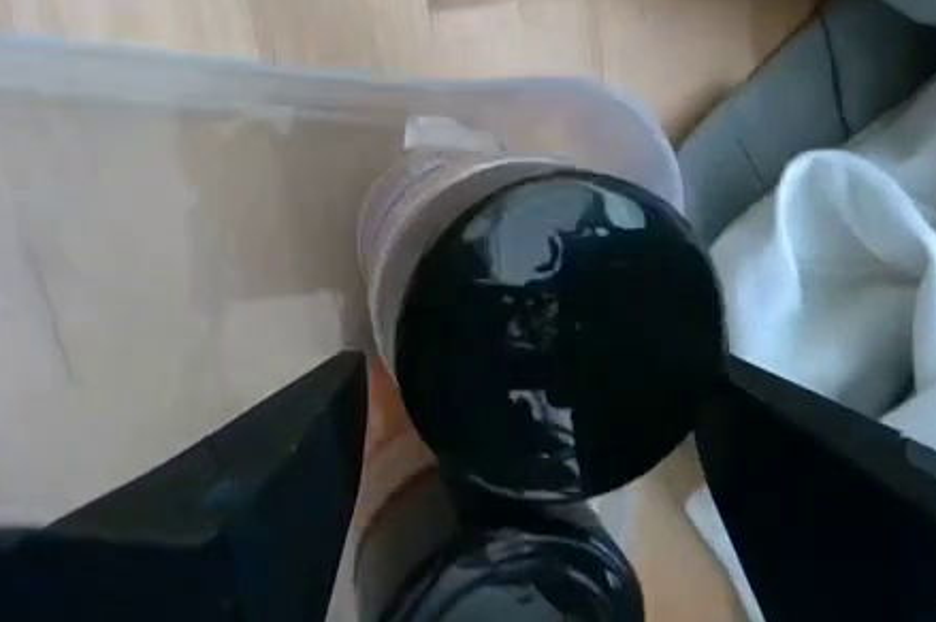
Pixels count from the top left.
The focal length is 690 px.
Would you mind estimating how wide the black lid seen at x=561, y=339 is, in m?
0.042
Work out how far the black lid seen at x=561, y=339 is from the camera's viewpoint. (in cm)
8.6
